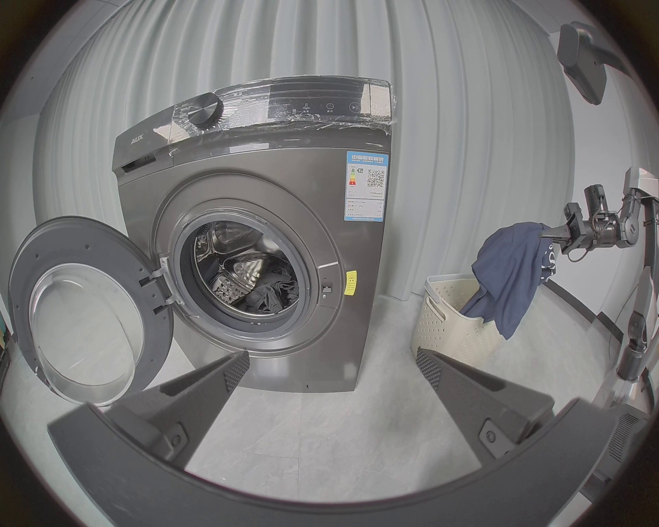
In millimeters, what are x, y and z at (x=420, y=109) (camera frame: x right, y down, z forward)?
(436, -729, 617)

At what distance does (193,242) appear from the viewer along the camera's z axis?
14.47 inches

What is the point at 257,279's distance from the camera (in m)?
0.650

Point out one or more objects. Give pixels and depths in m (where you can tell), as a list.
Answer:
- grey washing machine (274, 227): 0.300 m
- cream laundry basket (447, 322): 0.480 m
- navy blue garment (512, 271)

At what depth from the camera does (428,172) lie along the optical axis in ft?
2.383

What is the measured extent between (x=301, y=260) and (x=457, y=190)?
912mm

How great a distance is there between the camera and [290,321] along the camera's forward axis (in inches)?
15.45

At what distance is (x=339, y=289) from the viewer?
1.167 feet

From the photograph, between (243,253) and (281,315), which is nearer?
(281,315)

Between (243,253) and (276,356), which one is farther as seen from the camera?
(243,253)

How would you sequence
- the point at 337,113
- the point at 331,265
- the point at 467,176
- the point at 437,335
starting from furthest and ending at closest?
the point at 467,176 > the point at 437,335 > the point at 331,265 > the point at 337,113

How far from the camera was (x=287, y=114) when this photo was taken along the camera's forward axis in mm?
209

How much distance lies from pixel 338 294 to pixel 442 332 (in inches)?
16.43

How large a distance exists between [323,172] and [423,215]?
0.747 metres

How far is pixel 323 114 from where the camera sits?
0.692ft

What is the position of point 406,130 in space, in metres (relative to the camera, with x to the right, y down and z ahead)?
(0.380, -0.650, 0.703)

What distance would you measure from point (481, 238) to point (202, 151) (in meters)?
1.390

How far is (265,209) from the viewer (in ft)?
0.952
